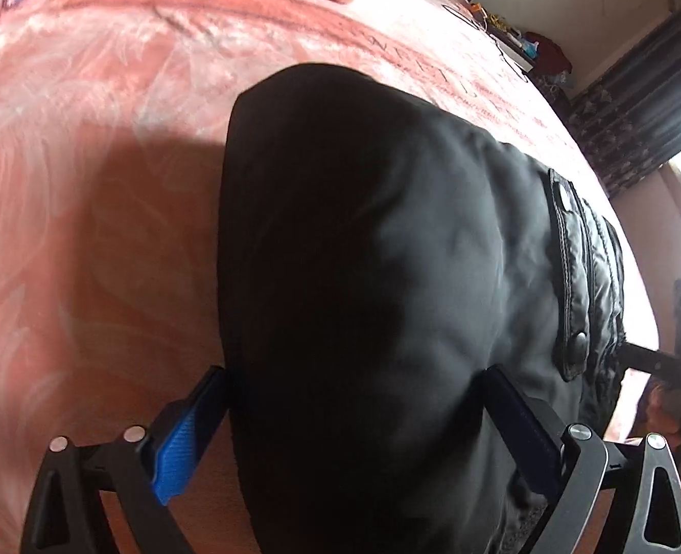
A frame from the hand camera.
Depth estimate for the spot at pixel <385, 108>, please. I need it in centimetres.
10.6 centimetres

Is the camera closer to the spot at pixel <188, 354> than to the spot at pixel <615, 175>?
yes

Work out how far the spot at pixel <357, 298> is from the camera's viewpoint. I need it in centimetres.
9.0 centimetres

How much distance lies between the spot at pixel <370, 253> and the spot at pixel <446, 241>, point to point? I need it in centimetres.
2.9 centimetres

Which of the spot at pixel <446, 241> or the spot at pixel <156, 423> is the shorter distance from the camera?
the spot at pixel <156, 423>

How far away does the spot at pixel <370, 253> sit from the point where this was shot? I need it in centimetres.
9.3 centimetres

